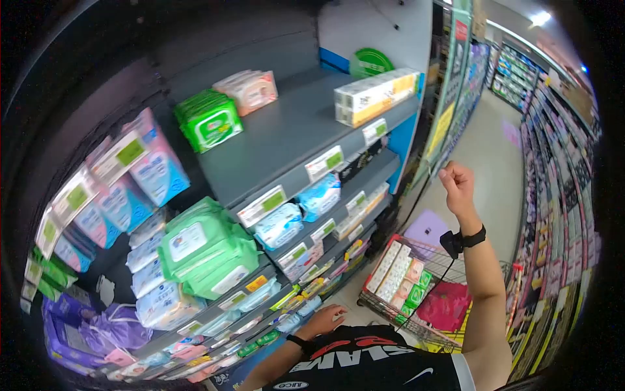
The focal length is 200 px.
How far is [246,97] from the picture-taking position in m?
0.441

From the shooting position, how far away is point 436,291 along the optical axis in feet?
2.704

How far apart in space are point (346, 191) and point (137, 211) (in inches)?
21.53

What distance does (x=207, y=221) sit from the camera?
38.9 cm

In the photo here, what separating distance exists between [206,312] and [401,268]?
884 millimetres

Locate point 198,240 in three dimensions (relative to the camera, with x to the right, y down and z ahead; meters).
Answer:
(-0.212, 0.110, 0.361)

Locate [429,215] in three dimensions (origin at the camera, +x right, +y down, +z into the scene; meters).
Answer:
(0.930, 0.211, 1.238)

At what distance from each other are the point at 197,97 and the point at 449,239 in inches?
27.82

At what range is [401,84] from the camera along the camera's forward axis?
1.281 ft

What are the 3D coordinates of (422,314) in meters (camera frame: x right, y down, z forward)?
(0.654, 0.688, 0.769)

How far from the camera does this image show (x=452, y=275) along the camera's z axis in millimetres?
816

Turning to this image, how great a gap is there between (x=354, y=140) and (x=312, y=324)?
0.513 metres

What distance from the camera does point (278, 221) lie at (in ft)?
1.501

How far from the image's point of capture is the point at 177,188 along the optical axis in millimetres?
337

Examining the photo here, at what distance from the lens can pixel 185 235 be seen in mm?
369

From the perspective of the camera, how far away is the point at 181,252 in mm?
346

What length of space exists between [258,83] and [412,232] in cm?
125.5
